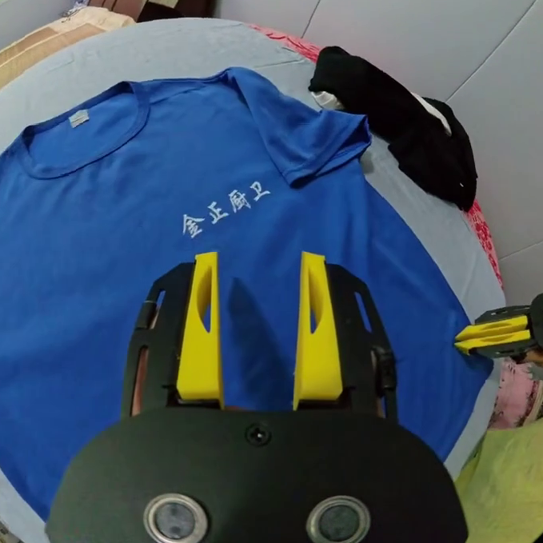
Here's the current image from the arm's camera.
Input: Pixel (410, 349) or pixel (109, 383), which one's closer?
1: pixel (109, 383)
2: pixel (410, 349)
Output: 1
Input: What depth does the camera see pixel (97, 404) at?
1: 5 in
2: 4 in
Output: 1
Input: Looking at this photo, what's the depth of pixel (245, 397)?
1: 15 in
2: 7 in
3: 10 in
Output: 2
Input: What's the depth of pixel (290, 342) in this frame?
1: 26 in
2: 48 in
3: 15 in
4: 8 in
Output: 4
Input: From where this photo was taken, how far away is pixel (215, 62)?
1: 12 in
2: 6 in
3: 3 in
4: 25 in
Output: 1
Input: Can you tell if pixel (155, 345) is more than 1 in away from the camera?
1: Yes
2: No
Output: 1
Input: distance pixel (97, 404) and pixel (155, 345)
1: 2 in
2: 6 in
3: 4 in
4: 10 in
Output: 2
